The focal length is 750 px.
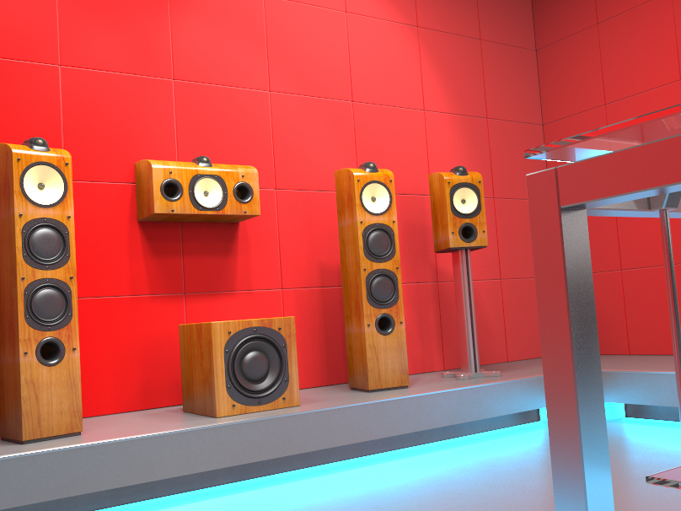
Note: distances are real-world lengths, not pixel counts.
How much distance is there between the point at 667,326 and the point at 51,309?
10.5 feet

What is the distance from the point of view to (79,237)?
322cm

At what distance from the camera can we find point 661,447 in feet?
9.42

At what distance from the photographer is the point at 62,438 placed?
2568 mm

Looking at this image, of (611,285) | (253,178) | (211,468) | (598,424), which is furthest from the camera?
(611,285)

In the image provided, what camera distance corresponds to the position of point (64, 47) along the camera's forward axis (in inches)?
129

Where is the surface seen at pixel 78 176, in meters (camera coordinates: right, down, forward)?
(-1.12, -0.34, 3.24)

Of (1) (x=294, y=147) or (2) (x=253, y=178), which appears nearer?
(2) (x=253, y=178)

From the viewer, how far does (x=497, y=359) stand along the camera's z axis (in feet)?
14.5

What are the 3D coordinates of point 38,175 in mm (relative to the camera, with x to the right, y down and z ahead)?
(-1050, -277, 2641)

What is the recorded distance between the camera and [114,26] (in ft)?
11.1

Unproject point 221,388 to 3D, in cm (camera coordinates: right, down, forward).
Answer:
(-45, 50, 283)

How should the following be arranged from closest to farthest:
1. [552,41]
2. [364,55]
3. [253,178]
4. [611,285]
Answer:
[253,178]
[364,55]
[611,285]
[552,41]

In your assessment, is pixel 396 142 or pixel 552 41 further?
pixel 552 41

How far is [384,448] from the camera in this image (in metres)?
3.23

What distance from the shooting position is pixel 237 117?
3.68 metres

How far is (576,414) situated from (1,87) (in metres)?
3.19

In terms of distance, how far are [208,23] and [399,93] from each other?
1.16 metres

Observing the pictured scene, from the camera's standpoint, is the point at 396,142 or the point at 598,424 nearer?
the point at 598,424

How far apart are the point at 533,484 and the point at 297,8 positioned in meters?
2.67

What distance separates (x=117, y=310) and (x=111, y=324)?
63mm

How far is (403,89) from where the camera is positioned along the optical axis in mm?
4257

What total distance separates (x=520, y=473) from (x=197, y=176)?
1.81 m
